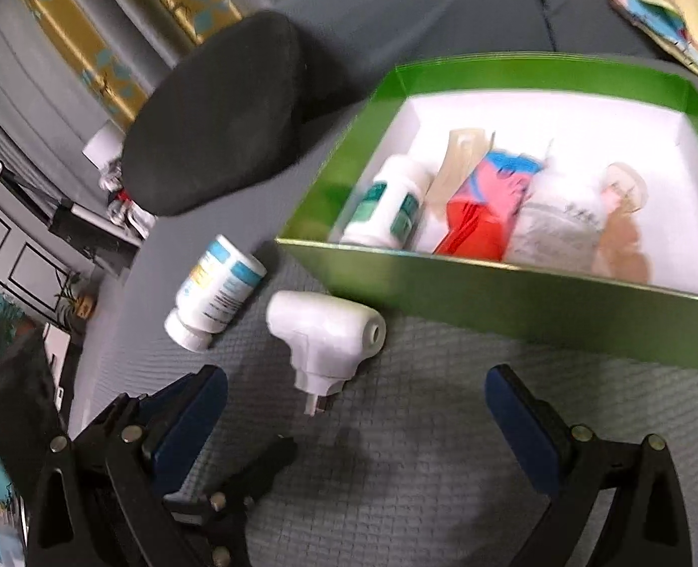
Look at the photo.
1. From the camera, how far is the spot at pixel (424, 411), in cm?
15.0 cm
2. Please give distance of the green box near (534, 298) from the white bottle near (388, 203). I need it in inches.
4.4 in
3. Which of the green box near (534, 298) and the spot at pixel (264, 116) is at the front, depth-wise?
the green box near (534, 298)
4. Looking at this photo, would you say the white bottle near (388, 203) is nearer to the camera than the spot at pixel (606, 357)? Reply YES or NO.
NO
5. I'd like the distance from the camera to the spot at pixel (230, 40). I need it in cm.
31.0 cm
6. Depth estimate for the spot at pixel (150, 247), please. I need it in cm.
44.4 cm
